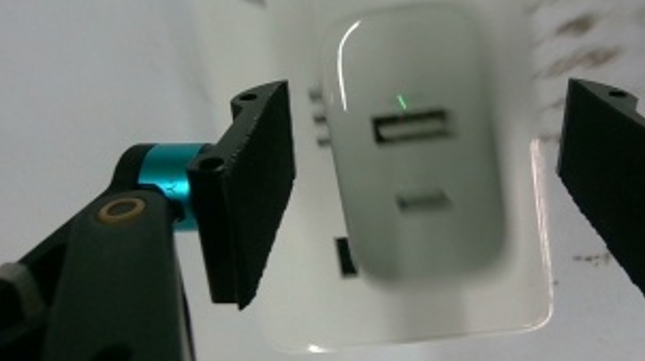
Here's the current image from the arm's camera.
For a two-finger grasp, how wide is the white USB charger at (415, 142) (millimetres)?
43 mm.
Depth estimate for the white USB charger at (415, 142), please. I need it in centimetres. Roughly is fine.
13 cm.
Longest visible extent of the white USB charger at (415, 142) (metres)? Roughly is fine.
0.07 m.
